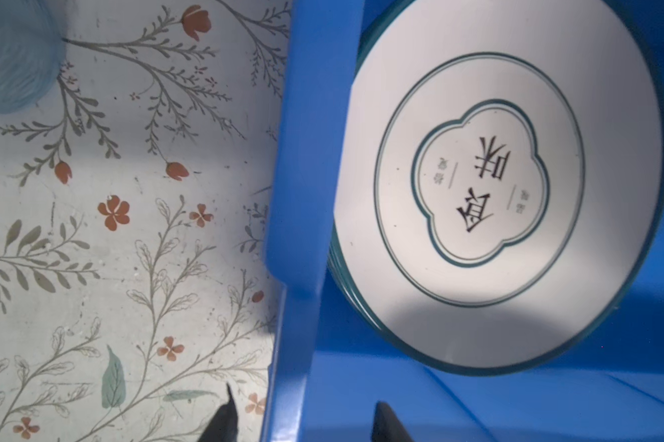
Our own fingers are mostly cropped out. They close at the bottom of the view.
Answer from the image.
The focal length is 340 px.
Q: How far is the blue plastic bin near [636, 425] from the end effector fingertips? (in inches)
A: 8.5 inches
